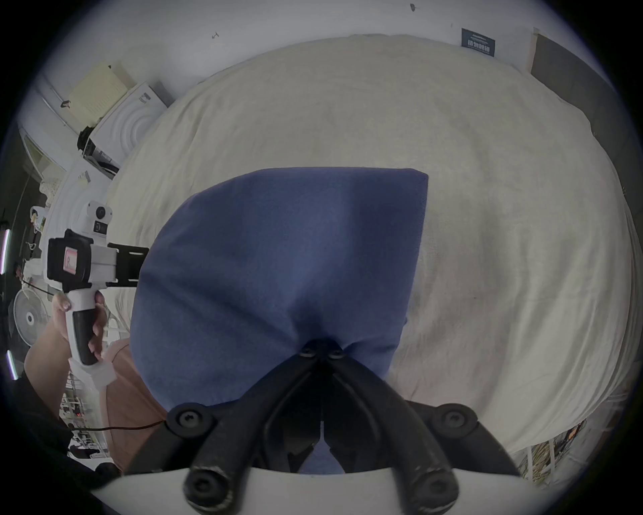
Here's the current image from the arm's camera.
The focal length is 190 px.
**Find the depth of the surface at (306, 348). Reply in plain English.**
Approximately 0.096 meters.

**Between the surface at (385, 191) and the surface at (385, 275), what's the distance? Reply in plain English.**
Around 0.060 meters.

**Estimate the distance between the camera and the surface at (351, 417). Reply in plain English.**
It's 0.059 meters away.

**Where along the depth axis is the surface at (210, 265), counting from the camera? Reply in plain English.**
Maybe 0.142 meters.

**How long would a straight line from the surface at (306, 348) to the surface at (210, 265) be? Reply in plain English.**
Looks like 0.105 meters.

**Based on this photo, what's the distance between the surface at (439, 219) and the surface at (260, 373)? Reply in plain English.**
Approximately 0.175 meters.

**depth from camera for the surface at (385, 275)
Reply in plain English.**
I'd say 0.118 meters.

